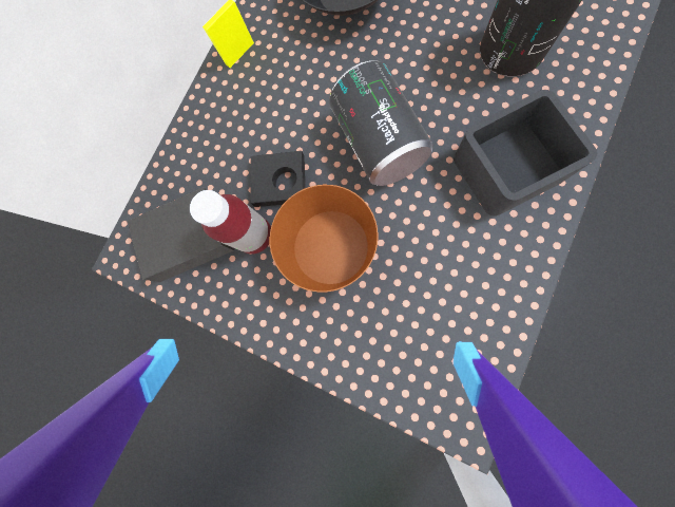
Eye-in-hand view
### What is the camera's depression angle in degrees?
78 deg.

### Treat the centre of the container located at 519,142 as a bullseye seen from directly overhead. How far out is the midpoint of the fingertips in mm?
247 mm.

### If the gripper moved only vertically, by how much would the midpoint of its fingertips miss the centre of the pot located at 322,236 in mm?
90 mm.

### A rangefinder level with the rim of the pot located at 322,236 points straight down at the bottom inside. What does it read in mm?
53 mm.

